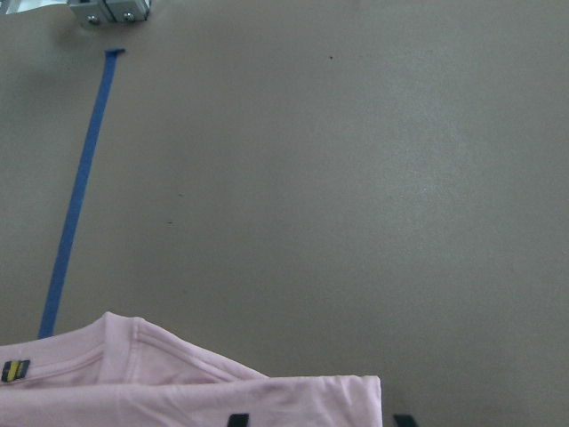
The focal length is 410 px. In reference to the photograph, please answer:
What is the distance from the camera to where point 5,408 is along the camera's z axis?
24.8cm

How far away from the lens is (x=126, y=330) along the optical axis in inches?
10.17

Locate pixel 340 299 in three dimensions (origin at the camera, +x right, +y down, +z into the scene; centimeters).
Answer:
(3.3, 5.4, 25.3)

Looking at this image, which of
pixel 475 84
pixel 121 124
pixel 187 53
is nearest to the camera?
pixel 475 84

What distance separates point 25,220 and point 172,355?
155mm

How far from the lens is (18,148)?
1.071 ft

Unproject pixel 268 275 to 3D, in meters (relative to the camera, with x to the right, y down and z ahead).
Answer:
(-0.011, 0.041, 0.264)

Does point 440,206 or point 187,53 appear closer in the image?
point 440,206

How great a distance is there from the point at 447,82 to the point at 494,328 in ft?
0.581

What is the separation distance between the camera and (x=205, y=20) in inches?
14.07

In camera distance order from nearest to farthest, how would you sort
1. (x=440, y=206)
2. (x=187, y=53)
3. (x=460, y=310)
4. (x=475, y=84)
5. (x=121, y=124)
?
(x=460, y=310) < (x=440, y=206) < (x=475, y=84) < (x=121, y=124) < (x=187, y=53)

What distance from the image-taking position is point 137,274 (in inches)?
10.78

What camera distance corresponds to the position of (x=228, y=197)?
0.946ft

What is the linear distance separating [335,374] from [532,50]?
0.275 m

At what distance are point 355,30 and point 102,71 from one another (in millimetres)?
214

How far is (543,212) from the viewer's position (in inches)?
10.18

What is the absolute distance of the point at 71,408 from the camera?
244 mm

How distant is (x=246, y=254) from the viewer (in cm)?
27.1

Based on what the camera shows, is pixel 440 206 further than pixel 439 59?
No

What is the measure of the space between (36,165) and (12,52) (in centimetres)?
13.2

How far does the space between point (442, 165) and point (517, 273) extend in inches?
3.25

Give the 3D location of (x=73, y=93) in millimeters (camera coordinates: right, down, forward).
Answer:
(-177, -98, 342)
